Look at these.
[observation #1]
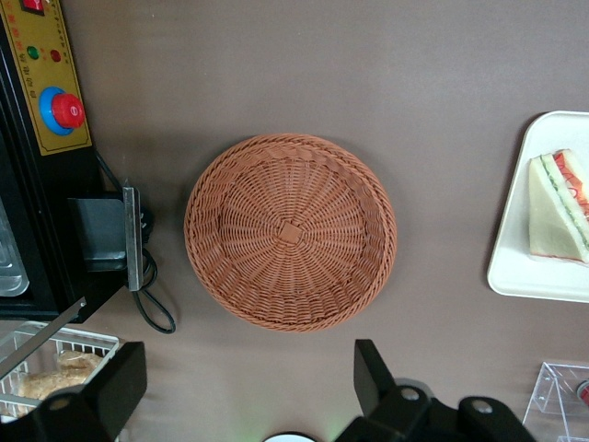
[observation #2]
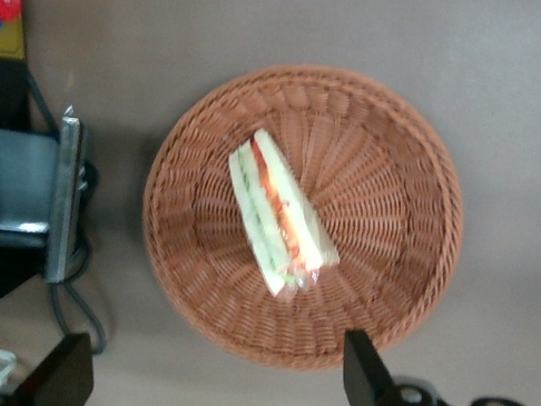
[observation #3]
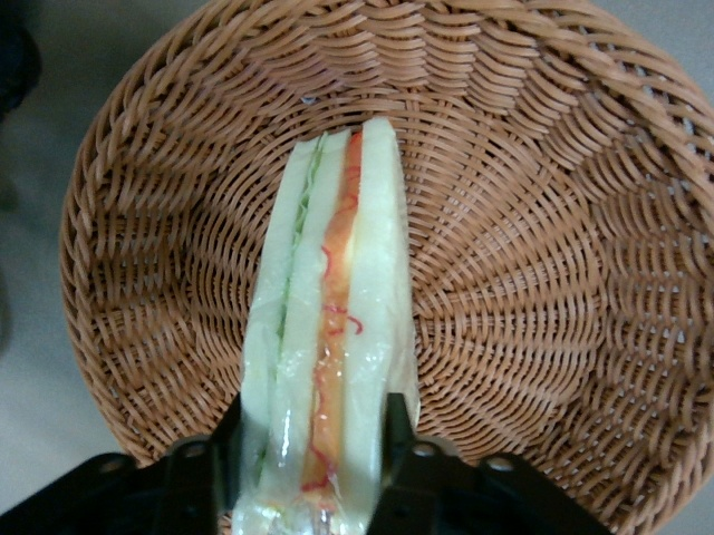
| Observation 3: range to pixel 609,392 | 0.206 m |
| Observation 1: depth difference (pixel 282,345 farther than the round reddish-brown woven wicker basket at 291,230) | 0.097 m |
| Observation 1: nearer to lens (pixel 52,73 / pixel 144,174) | Pixel 52,73 |
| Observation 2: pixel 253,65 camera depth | 0.418 m |
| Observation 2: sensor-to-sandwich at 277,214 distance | 0.352 m |
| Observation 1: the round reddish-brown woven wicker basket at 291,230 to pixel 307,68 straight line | 0.222 m |
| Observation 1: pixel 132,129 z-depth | 0.513 m |
